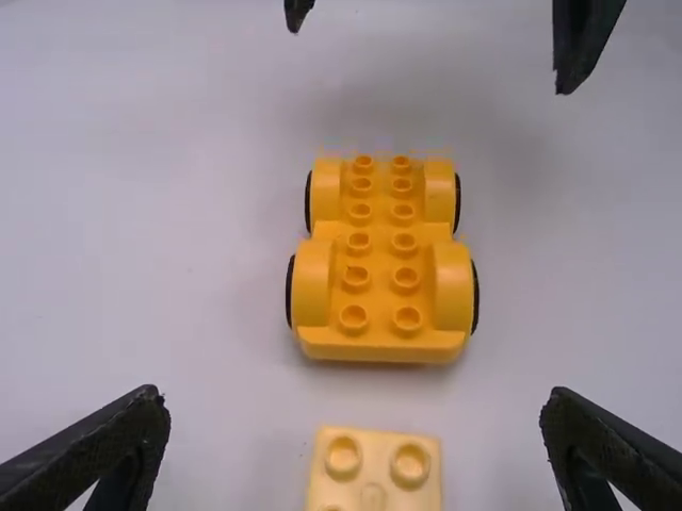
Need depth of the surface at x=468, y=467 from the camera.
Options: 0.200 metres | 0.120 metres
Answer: 0.120 metres
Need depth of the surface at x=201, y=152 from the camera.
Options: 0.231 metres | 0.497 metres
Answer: 0.231 metres
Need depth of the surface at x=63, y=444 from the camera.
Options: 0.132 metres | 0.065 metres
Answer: 0.065 metres
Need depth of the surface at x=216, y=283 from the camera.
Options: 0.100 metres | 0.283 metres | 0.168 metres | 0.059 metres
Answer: 0.168 metres
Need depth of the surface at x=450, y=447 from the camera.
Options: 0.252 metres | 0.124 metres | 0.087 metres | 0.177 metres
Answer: 0.124 metres
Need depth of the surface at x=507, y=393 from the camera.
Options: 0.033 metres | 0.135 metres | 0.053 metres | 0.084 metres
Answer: 0.135 metres
